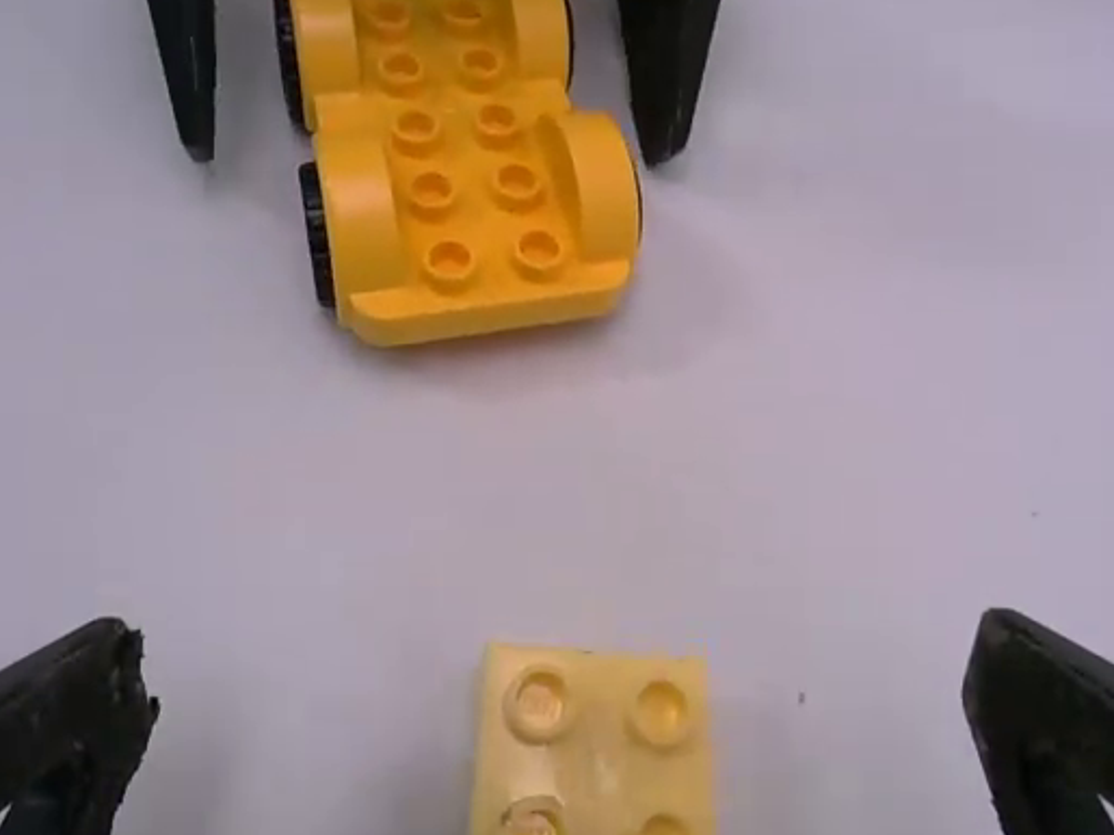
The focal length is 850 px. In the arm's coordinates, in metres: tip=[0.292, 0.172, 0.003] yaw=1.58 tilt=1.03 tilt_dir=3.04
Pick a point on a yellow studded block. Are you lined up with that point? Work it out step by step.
Yellow studded block: pixel (593, 764)
Going straight down, the gripper lands at: (529, 700)
Gap right in the image ≈ 0.009 m
Gap up in the image ≈ -0.008 m
Image right, in the arm's axes = (cos(yaw), sin(yaw)) = (cos(1.58), sin(1.58)) = (-0.009, 1.000)
Image up, in the arm's axes = (-sin(yaw), cos(yaw)) = (-1.000, -0.009)
Move = gap right * image right + gap up * image up = 0.009 * (-0.009, 1.000) + (-0.008) * (-1.000, -0.009) = (0.008, 0.009) m
Goal = tip + move = (0.292, 0.172) + (0.008, 0.009) = (0.300, 0.181) m
Distance to move = sqrt(0.008^2 + 0.009^2) = 0.012 m
Lined up (within 0.02 m)? 0.012 < 0.02, so yes
